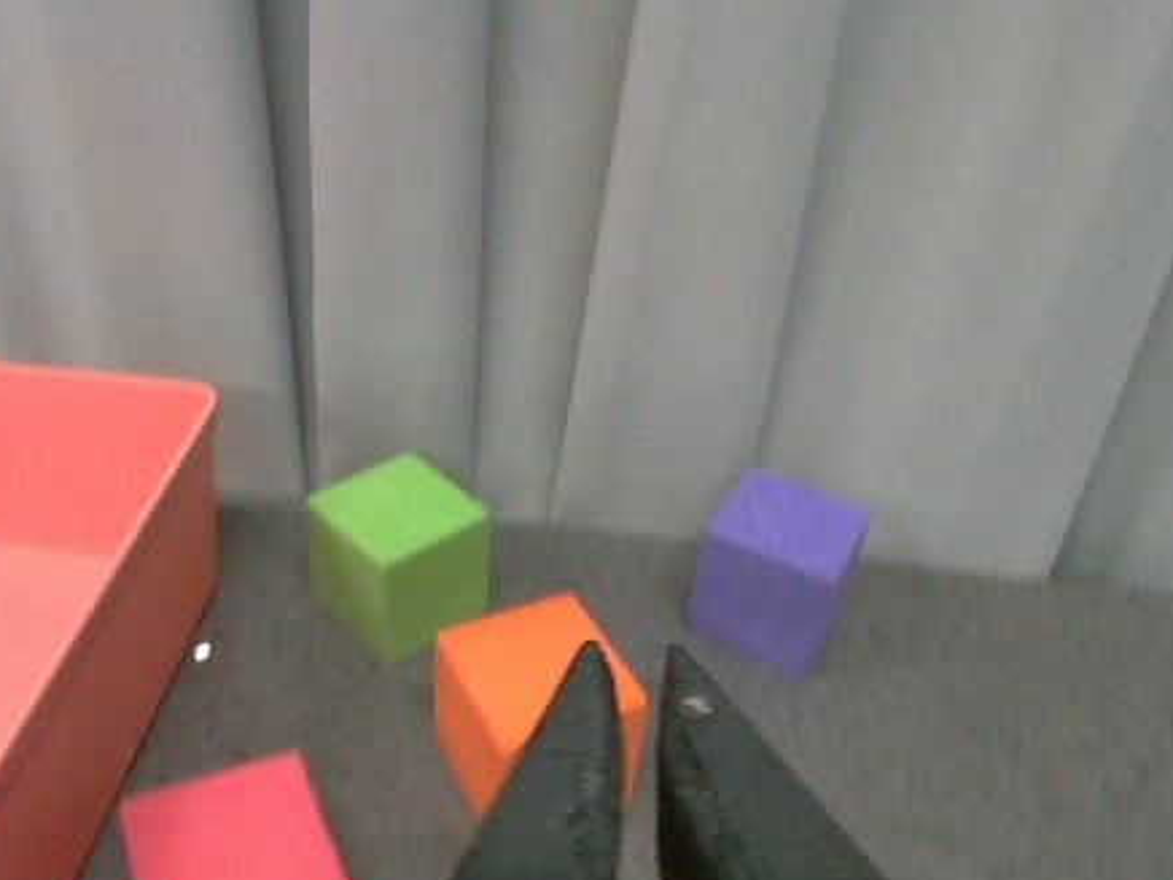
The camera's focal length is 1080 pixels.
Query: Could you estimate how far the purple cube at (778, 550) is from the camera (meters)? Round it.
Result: About 0.47 meters.
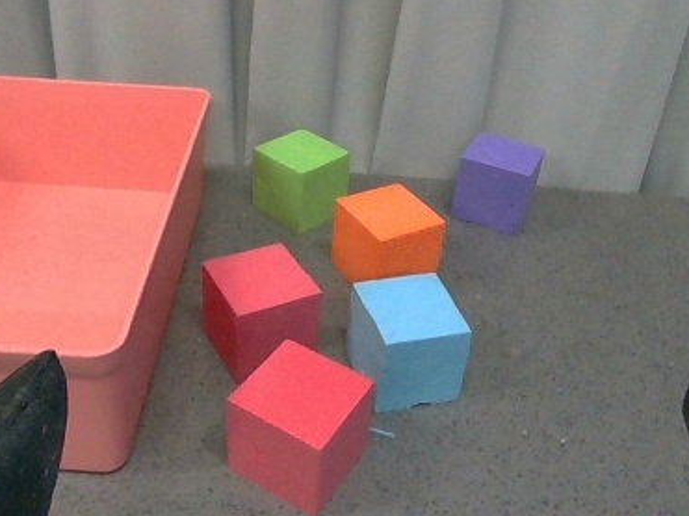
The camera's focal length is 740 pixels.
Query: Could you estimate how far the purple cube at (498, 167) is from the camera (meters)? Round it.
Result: About 0.63 meters.
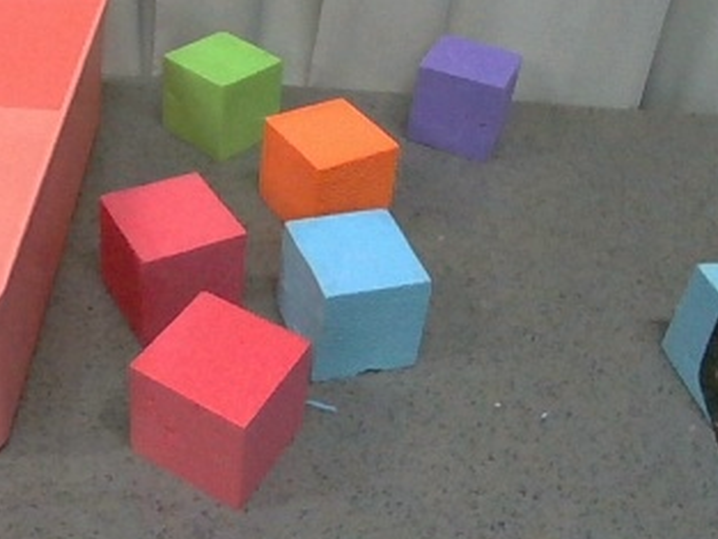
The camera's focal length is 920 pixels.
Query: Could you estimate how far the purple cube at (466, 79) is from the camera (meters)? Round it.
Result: About 0.63 meters.
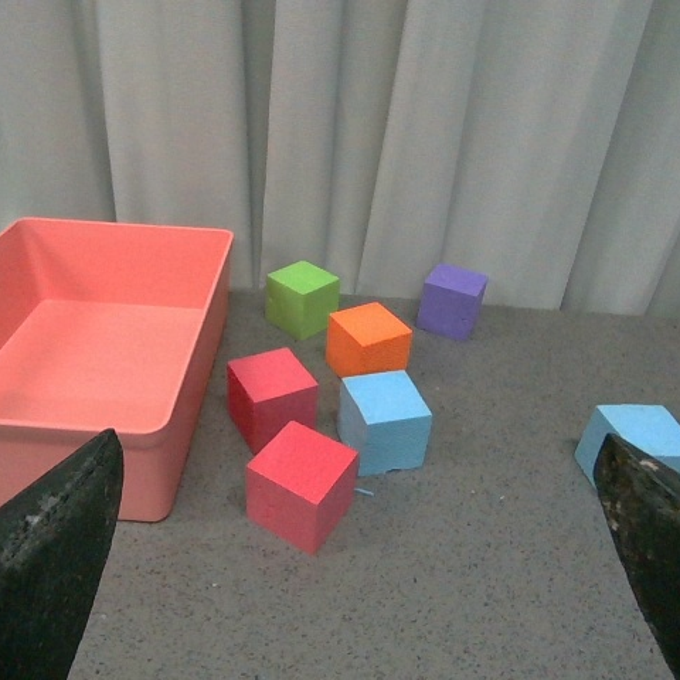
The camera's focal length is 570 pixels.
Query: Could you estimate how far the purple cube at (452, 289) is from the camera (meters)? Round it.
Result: About 0.63 meters.
